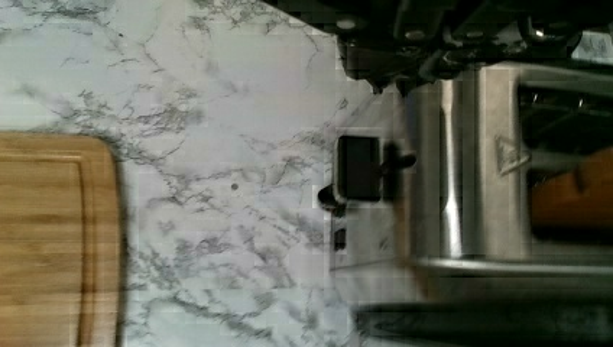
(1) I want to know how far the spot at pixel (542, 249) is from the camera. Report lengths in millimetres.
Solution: Roughly 229 millimetres.
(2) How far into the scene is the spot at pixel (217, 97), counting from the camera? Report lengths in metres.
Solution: 0.409 metres.
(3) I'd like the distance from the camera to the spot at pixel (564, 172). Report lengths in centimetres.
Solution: Close to 24.1 centimetres.
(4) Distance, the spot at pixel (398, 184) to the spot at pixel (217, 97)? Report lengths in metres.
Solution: roughly 0.220 metres
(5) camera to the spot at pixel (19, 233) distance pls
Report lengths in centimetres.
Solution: Close to 33.1 centimetres.
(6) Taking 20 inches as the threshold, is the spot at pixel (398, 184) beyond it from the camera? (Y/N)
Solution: N
